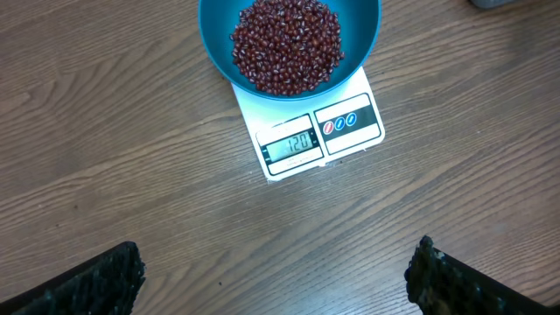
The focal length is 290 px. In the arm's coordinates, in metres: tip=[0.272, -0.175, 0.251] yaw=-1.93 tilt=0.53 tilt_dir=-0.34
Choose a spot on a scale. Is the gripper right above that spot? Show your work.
Scale: pixel (308, 136)
Spot straight below the gripper: (281, 200)
Gap right in the image ≈ 0.032 m
Gap up in the image ≈ 0.077 m
Image right, in the arm's axes = (cos(yaw), sin(yaw)) = (cos(-1.93), sin(-1.93)) = (-0.352, -0.936)
Image up, in the arm's axes = (-sin(yaw), cos(yaw)) = (0.936, -0.352)
Move = gap right * image right + gap up * image up = 0.032 * (-0.352, -0.936) + 0.077 * (0.936, -0.352) = (0.061, -0.057) m
New position = tip + move = (0.272, -0.175) + (0.061, -0.057) = (0.333, -0.232) m
Length of the move = sqrt(0.061^2 + (-0.057)^2) = 0.083 m
Lined up (within 0.02 m)? 0.083 >= 0.02, so no
